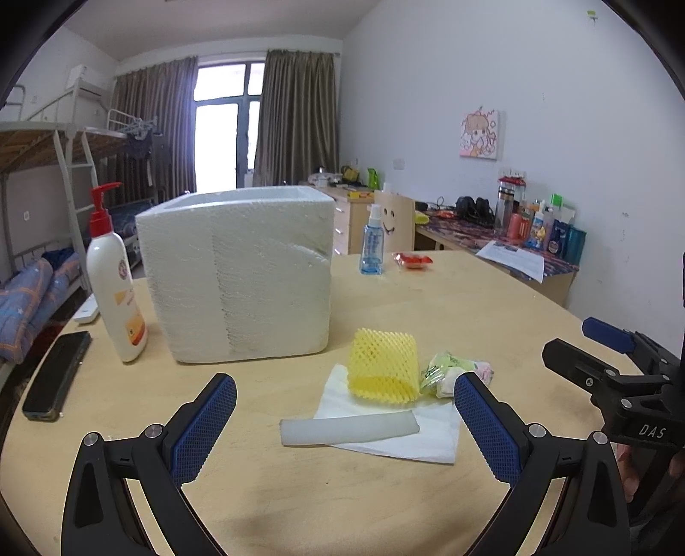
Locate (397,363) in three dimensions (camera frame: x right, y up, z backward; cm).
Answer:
(4.6, -5.8, -22.6)

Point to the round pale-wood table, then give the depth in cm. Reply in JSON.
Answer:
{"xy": [450, 308], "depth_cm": 38.8}

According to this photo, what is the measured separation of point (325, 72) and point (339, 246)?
2882mm

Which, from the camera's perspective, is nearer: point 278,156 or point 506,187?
point 506,187

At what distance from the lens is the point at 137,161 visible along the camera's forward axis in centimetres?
236.1

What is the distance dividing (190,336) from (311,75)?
3951 millimetres

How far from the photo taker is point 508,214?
0.954 meters

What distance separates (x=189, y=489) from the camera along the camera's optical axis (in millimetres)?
127

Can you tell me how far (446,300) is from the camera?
413 mm

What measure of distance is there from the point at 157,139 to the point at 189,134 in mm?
511

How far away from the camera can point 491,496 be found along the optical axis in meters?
0.132

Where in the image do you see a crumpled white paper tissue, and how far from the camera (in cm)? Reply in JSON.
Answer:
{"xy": [424, 441], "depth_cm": 18.1}

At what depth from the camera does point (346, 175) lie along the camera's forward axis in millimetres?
2700

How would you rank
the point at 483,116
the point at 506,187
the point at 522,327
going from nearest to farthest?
the point at 522,327
the point at 506,187
the point at 483,116

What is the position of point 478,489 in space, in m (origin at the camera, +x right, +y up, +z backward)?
(0.100, -0.144, -0.140)

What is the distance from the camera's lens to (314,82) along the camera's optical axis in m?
2.720

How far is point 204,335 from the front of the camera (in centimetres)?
23.2

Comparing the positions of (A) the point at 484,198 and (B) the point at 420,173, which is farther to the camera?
(B) the point at 420,173

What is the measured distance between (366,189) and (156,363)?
2379mm
